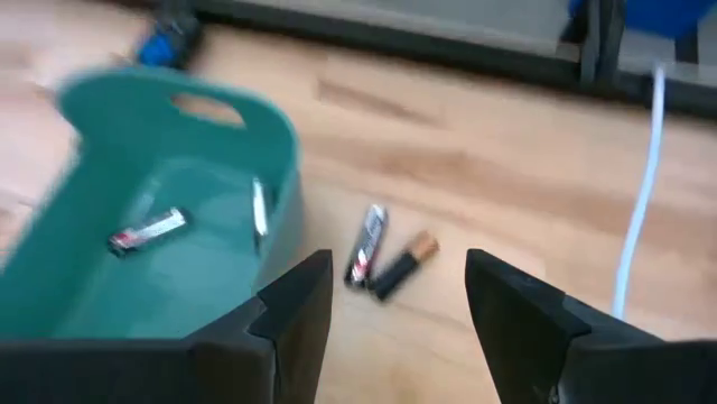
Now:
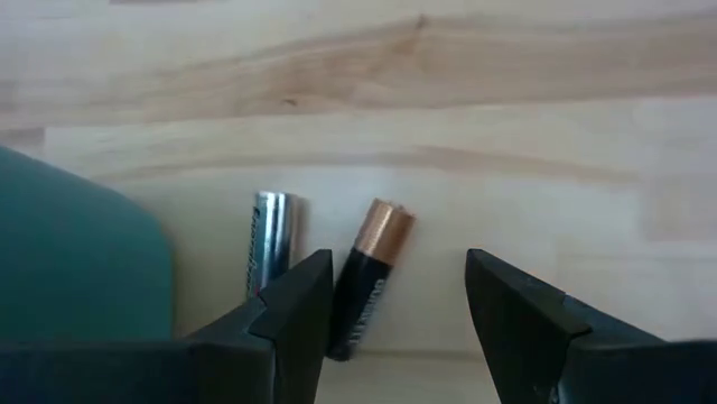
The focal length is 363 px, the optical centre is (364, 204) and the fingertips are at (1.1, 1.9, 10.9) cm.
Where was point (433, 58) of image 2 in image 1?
[464, 173]
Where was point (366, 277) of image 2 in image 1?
[407, 266]
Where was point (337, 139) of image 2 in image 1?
[411, 196]
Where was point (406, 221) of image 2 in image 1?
[435, 242]
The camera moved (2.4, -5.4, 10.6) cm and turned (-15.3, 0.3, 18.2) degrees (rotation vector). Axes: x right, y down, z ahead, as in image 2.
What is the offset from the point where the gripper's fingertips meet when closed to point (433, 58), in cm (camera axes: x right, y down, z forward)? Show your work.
Same point in image 1: (464, 173)
Lens distortion: small
Without the rotation = (464, 173) rotated by (15.3, -0.3, -18.2) degrees = (437, 40)
Disparity in y = 40 − 58 = -18 px
Pixels from centre = 40 − 204 = -164 px
Depth = (focal length × move down − pixels from centre × move ahead) / disparity = (363 × (-5.4) − (-164) × 10.6) / (-18) = (-1960.2 − (-1738.4)) / (-18) = -221.8 / (-18) = 12.3 cm
Right of the camera = (x − centre x) × depth / focal length = (433 − 364) × 12.3 / 363 = 2.3 cm
Down from the camera = (y − centre y) × depth / focal length = (58 − 204) × 12.3 / 363 = -4.9 cm
From the fingertips = (right, down, depth) − fingertips = (2.3, -4.9, 12.3) − (1.1, 1.9, 10.9) = (1.2, -6.8, 1.4) cm
Between the fingers? no
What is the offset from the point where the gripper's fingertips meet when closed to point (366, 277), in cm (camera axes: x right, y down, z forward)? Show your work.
Same point in image 1: (407, 266)
Lens distortion: small
Without the rotation = (407, 266) rotated by (15.3, -0.3, -18.2) degrees = (407, 154)
Disparity in y = 154 − 277 = -123 px
Pixels from centre = 154 − 204 = -50 px
Depth = (focal length × move down − pixels from centre × move ahead) / disparity = (363 × (-5.4) − (-50) × 10.6) / (-123) = (-1960.2 − (-530)) / (-123) = -1430.2 / (-123) = 11.6 cm
Right of the camera = (x − centre x) × depth / focal length = (366 − 364) × 11.6 / 363 = 0.1 cm
Down from the camera = (y − centre y) × depth / focal length = (277 − 204) × 11.6 / 363 = 2.3 cm
From the fingertips = (right, down, depth) − fingertips = (0.1, 2.3, 11.6) − (1.1, 1.9, 10.9) = (-1.0, 0.4, 0.7) cm
Between the fingers? yes
